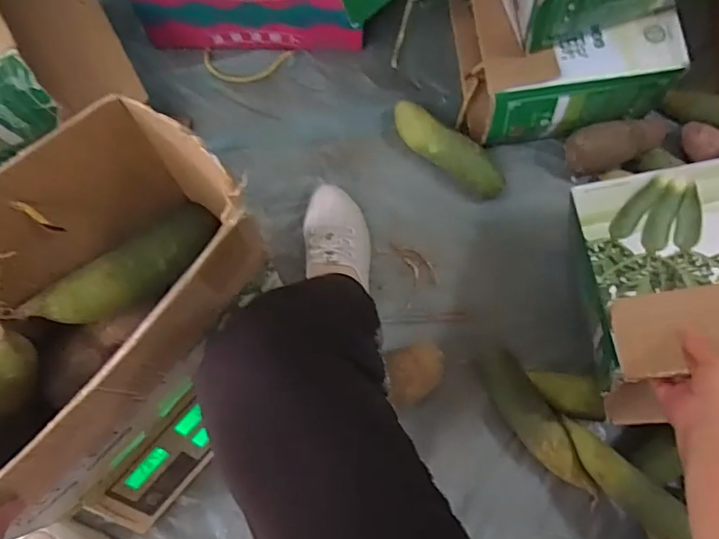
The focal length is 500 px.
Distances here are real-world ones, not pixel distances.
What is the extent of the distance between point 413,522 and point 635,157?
679 mm

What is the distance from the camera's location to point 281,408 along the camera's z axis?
30.1 centimetres

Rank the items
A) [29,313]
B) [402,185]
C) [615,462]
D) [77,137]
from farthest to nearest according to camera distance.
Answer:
[402,185]
[615,462]
[29,313]
[77,137]

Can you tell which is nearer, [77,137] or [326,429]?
[326,429]

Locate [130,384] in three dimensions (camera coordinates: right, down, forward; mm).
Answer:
(-173, 88, 369)

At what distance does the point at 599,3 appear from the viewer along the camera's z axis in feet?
2.059

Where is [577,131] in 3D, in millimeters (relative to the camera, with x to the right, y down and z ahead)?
(321, -201, 764)

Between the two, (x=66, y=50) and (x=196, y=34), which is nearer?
(x=66, y=50)

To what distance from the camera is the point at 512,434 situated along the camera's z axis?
0.682m

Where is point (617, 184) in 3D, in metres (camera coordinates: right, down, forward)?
(0.319, -0.103, 0.638)

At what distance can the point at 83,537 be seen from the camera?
1.953 feet

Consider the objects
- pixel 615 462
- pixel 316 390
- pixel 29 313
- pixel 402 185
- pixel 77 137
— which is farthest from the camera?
pixel 402 185

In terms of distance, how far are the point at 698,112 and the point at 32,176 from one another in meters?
0.870

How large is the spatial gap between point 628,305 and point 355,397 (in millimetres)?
366

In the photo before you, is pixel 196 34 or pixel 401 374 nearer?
pixel 401 374

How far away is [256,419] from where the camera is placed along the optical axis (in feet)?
0.970

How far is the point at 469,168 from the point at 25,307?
1.934 feet

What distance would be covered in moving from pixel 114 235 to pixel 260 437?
12.25 inches

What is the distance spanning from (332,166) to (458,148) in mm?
196

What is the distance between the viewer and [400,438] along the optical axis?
33.1cm

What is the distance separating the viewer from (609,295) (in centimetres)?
56.2

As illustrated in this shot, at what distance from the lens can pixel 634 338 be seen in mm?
519

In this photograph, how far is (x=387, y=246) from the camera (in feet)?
2.467
